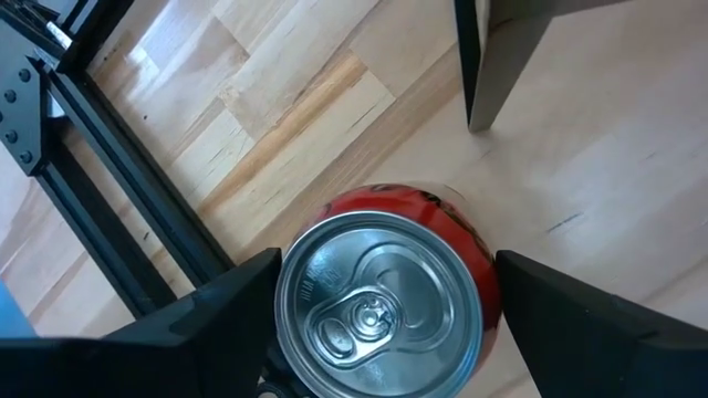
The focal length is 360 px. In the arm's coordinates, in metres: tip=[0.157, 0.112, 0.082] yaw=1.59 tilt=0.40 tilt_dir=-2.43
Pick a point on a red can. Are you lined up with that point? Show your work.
Red can: at (382, 302)
Spot straight below the gripper: (390, 264)
Offset right in the image ≈ 0.000 m
Offset up in the image ≈ -0.006 m
Image right, in the arm's axes = (cos(yaw), sin(yaw)) = (cos(1.59), sin(1.59)) = (-0.019, 1.000)
Image up, in the arm's axes = (-sin(yaw), cos(yaw)) = (-1.000, -0.019)
Move = offset right × image right + offset up × image up = 0.000 × (-0.019, 1.000) + (-0.006) × (-1.000, -0.019) = (0.006, 0.000) m
Target = tip + move = (0.157, 0.112) + (0.006, 0.000) = (0.163, 0.112) m
Length of the move = √(0.006² + 0.000²) = 0.006 m
Lined up (within 0.02 m)? 0.006 < 0.02, so yes
